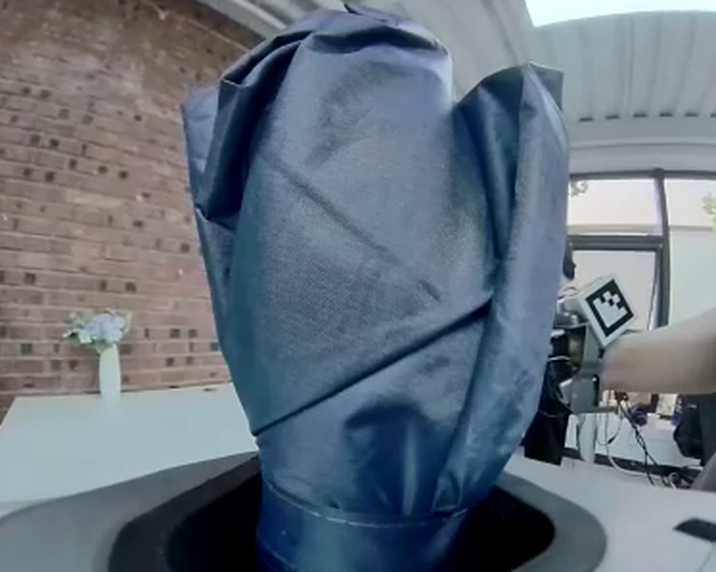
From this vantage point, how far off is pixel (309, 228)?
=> 70 mm
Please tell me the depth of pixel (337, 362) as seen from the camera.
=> 69 mm
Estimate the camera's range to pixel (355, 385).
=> 67 mm
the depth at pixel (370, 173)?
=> 72 mm
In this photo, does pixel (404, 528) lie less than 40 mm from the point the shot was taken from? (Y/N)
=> N
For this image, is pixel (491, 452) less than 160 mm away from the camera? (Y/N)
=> Y
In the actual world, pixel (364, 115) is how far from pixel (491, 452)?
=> 96 mm
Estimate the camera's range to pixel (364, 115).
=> 73 mm
